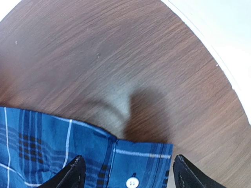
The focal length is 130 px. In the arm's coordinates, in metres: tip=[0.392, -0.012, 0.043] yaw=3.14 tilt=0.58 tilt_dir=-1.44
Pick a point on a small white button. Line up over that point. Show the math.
Small white button: pixel (132, 182)
Going straight down, the gripper lands at: (131, 155)
Offset right in the image ~ 0.000 m
Offset up in the image ~ -0.030 m
Image right, in the arm's axes = (cos(yaw), sin(yaw)) = (cos(3.14), sin(3.14)) = (-1.000, 0.002)
Image up, in the arm's axes = (-sin(yaw), cos(yaw)) = (-0.002, -1.000)
Move = offset right * image right + offset up * image up = 0.000 * (-1.000, 0.002) + (-0.030) * (-0.002, -1.000) = (0.000, 0.030) m
New position = tip + move = (0.392, -0.012) + (0.000, 0.030) = (0.392, 0.018) m
Distance to move = sqrt(0.000**2 + 0.030**2) = 0.030 m
Lined up already (within 0.02 m)? 0.030 >= 0.02, so no
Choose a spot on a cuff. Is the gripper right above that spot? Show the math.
Cuff: pixel (141, 163)
Going straight down, the gripper lands at: (131, 155)
Offset right in the image ~ 0.009 m
Offset up in the image ~ -0.008 m
Image right, in the arm's axes = (cos(yaw), sin(yaw)) = (cos(3.14), sin(3.14)) = (-1.000, 0.002)
Image up, in the arm's axes = (-sin(yaw), cos(yaw)) = (-0.002, -1.000)
Move = offset right * image right + offset up * image up = 0.009 * (-1.000, 0.002) + (-0.008) * (-0.002, -1.000) = (-0.009, 0.008) m
New position = tip + move = (0.392, -0.012) + (-0.009, 0.008) = (0.383, -0.004) m
Distance to move = sqrt((-0.009)**2 + 0.008**2) = 0.012 m
Lined up (within 0.02 m)? 0.012 < 0.02, so yes
